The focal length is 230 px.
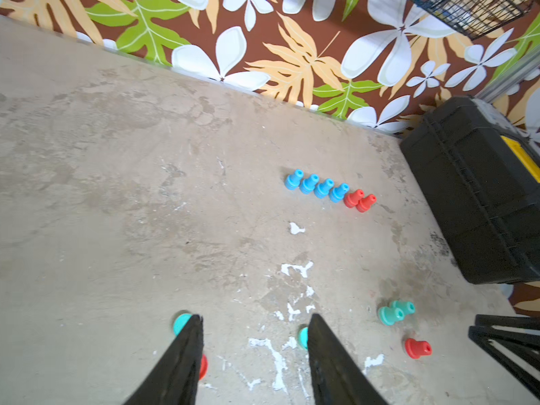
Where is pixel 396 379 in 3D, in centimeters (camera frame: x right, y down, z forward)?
(18.4, 24.4, 34.9)

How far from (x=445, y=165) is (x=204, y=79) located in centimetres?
61.8

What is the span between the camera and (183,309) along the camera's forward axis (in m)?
0.273

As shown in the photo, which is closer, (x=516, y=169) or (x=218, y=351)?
(x=218, y=351)

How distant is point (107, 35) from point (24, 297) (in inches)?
18.36

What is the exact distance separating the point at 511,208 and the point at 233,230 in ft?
1.760

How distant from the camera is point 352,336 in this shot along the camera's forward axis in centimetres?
35.1

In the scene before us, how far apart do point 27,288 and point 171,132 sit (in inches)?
10.64

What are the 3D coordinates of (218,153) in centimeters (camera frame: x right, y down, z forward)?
(-9.6, -8.5, 41.1)

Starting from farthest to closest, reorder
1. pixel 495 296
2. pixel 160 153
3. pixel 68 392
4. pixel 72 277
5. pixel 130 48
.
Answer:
1. pixel 495 296
2. pixel 130 48
3. pixel 160 153
4. pixel 72 277
5. pixel 68 392

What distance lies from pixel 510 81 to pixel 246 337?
89.4 centimetres

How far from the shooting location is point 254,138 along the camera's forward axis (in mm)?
469

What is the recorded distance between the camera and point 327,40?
1.671 ft

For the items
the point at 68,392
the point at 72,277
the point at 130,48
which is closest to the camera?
the point at 68,392

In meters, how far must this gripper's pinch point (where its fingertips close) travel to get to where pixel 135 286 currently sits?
0.232

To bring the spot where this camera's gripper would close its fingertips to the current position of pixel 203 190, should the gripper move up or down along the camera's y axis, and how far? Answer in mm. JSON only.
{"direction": "up", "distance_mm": 68}

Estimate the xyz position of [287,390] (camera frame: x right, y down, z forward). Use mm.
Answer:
(20, 214, 281)

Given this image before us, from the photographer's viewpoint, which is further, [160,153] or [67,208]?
[160,153]

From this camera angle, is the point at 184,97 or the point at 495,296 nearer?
the point at 184,97

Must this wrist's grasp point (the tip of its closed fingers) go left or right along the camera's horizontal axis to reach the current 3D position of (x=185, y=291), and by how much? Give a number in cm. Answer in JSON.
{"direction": "left", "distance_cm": 10.2}

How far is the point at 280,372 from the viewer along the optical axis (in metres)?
0.288

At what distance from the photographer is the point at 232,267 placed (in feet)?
1.058

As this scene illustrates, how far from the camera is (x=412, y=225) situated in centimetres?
54.8

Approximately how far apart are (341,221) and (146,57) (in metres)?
0.527

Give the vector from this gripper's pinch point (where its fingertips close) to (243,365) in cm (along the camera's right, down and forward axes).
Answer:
(-2.8, 13.3, 17.8)

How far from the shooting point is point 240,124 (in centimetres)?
47.2

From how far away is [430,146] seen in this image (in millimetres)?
620
